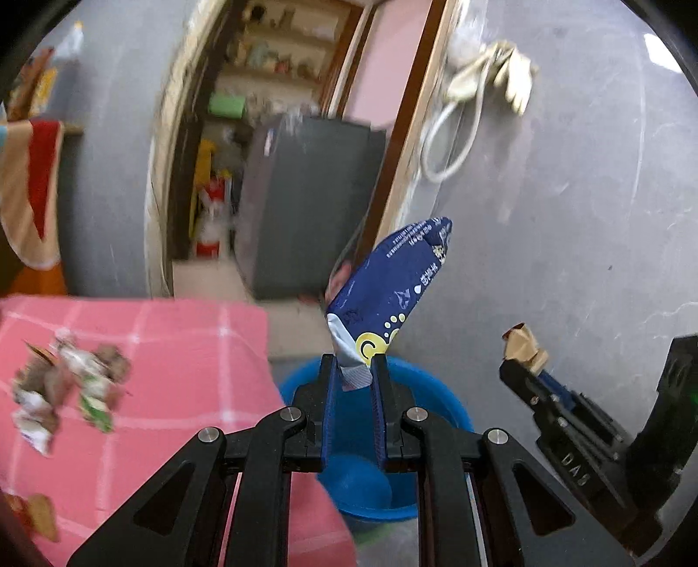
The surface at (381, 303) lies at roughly 15cm from the camera.
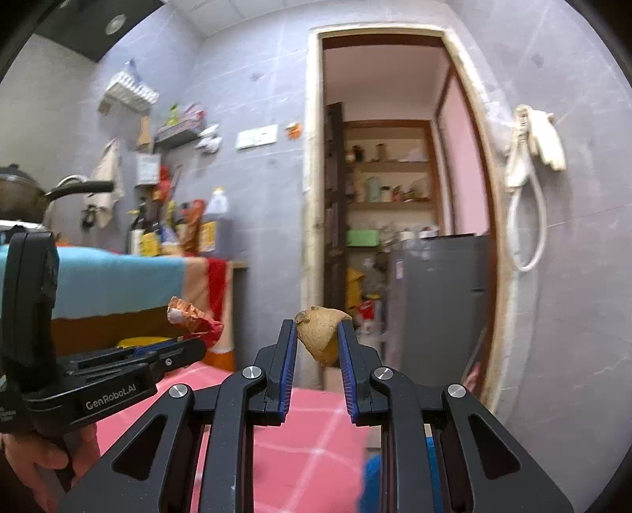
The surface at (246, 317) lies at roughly 85cm from the camera.
